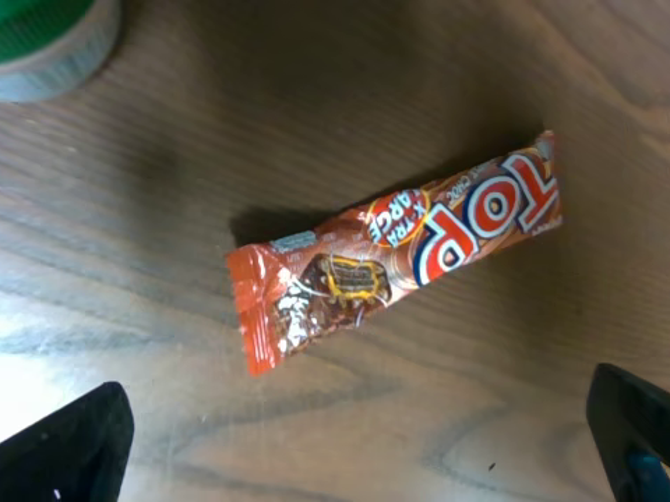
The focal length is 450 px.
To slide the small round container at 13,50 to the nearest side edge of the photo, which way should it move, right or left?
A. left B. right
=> A.
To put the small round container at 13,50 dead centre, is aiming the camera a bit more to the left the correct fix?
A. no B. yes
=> B.
